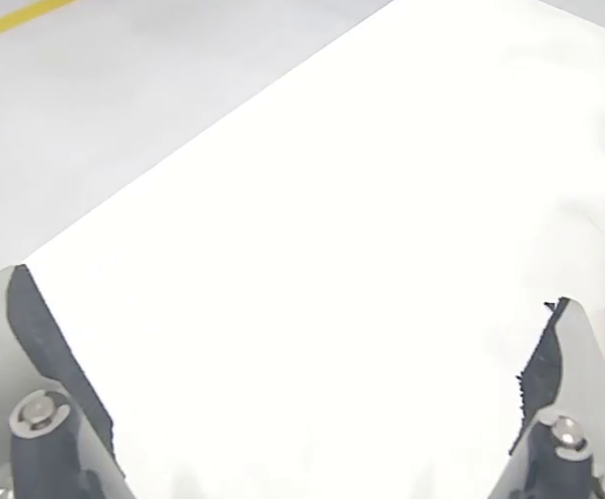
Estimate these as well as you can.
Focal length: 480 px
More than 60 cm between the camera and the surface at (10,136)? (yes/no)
yes
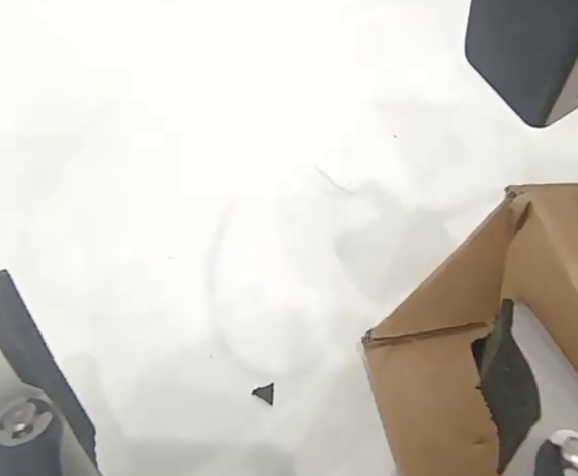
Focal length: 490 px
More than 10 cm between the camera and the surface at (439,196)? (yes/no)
yes
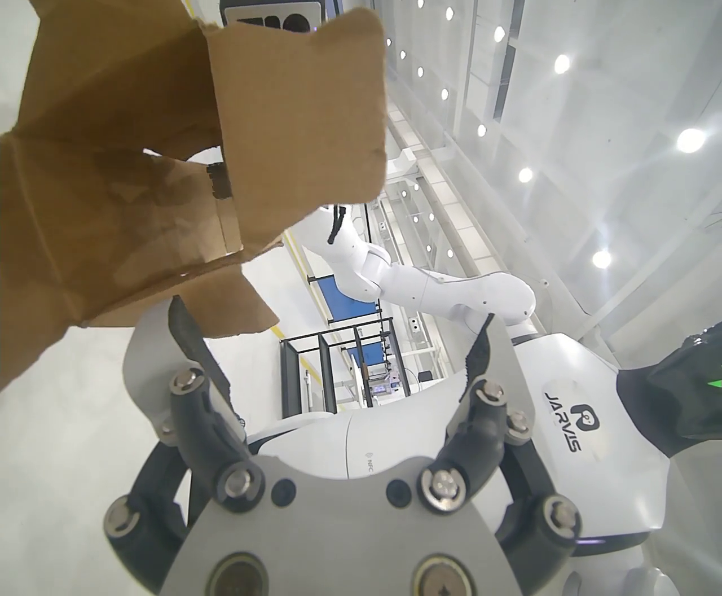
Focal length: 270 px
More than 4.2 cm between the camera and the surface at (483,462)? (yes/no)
yes
